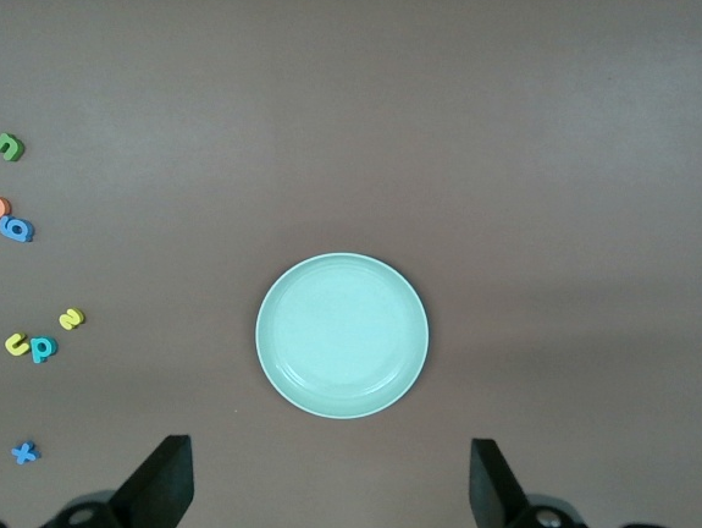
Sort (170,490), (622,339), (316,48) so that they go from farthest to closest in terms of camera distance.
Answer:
(622,339), (316,48), (170,490)

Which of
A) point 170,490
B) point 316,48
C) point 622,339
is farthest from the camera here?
point 622,339

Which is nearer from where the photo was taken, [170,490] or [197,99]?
[170,490]

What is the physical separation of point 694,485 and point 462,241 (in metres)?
0.444

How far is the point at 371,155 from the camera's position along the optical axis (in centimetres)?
53.4

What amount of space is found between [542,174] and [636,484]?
418 mm

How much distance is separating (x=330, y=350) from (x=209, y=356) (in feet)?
0.486

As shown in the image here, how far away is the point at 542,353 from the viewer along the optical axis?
56.3cm

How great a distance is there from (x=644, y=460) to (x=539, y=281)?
0.277 m

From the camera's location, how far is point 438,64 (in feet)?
1.697

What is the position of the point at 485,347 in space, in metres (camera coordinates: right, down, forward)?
(0.163, 0.101, 0.564)

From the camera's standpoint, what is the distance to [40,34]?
0.527m

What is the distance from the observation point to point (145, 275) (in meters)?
0.564

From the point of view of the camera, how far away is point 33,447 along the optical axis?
0.600m

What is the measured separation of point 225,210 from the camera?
54.9 cm

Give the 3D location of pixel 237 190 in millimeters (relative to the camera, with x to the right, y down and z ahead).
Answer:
(-129, -84, 545)

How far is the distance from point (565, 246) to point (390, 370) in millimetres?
253

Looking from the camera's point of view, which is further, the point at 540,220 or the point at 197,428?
the point at 197,428

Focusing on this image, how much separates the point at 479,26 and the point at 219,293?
41.9cm

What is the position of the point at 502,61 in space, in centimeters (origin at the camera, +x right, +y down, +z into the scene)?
(16.6, -22.1, 51.5)

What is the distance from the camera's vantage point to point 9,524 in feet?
2.035

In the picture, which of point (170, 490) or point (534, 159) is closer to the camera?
point (170, 490)

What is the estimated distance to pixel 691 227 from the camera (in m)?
0.535
